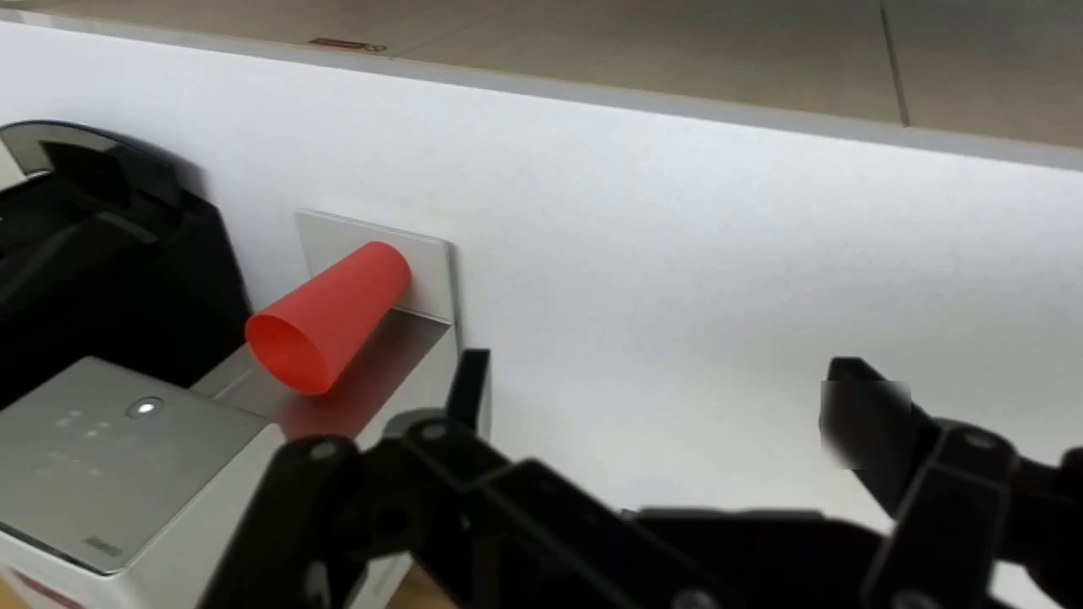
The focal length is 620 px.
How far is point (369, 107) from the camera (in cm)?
56.6
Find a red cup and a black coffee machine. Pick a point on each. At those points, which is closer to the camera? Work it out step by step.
Red cup: pixel (306, 335), depth ≈ 50.3 cm
Black coffee machine: pixel (122, 288), depth ≈ 63.7 cm
Depths: 50.3 < 63.7
Closer: red cup
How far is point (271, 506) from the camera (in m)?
0.093
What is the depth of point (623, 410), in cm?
66.0
